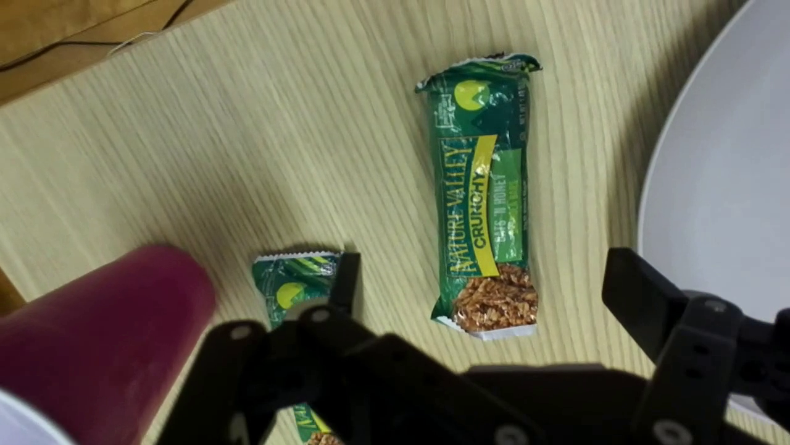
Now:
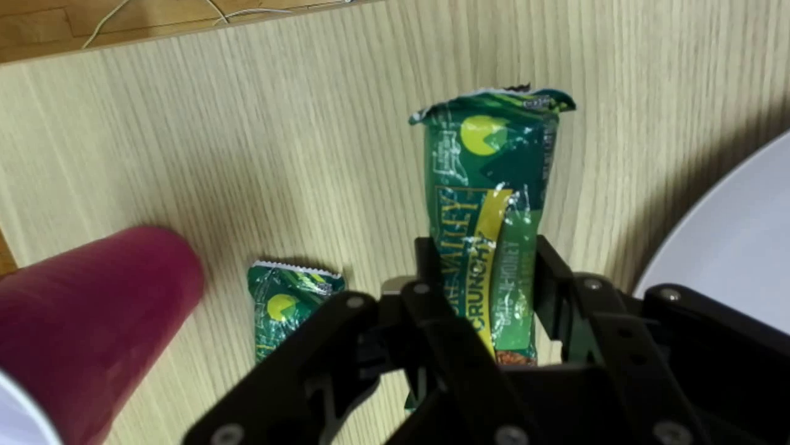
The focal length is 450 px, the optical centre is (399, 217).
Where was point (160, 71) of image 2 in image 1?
[120, 89]
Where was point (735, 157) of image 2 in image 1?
[713, 35]
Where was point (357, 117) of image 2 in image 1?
[320, 87]
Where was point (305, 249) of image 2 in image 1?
[303, 234]
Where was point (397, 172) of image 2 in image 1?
[373, 134]
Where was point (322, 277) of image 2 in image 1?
[325, 258]
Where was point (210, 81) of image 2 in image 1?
[171, 87]
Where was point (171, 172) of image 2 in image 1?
[156, 187]
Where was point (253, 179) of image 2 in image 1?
[235, 175]
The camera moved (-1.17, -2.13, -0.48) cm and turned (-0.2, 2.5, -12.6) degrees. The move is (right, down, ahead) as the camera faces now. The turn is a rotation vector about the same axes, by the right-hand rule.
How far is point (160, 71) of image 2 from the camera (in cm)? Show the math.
Same point in image 1: (120, 89)
Lens distortion: small
Corrected for the turn = (120, 89) rotated by (0.2, -2.5, 12.6) degrees = (128, 22)
Disparity in y = 22 − 71 = -49 px
Pixels from centre = 22 − 217 = -195 px
Depth = (focal length × move down − pixels from centre × move ahead) ÷ disparity = (450 × (-2.13) − (-195) × (-0.48)) ÷ (-49) = (-958.5 − 93.6) ÷ (-49) = -1052.1 ÷ (-49) = 21.5 cm
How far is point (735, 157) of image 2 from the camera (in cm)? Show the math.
Same point in image 1: (713, 35)
Lens distortion: small
Corrected for the turn = (713, 35) rotated by (0.2, -2.5, 12.6) degrees = (716, 107)
Disparity in y = 107 − 157 = -50 px
Pixels from centre = 107 − 217 = -110 px
Depth = (focal length × move down − pixels from centre × move ahead) ÷ disparity = (450 × (-2.13) − (-110) × (-0.48)) ÷ (-50) = (-958.5 − 52.8) ÷ (-50) = -1011.3 ÷ (-50) = 20.2 cm
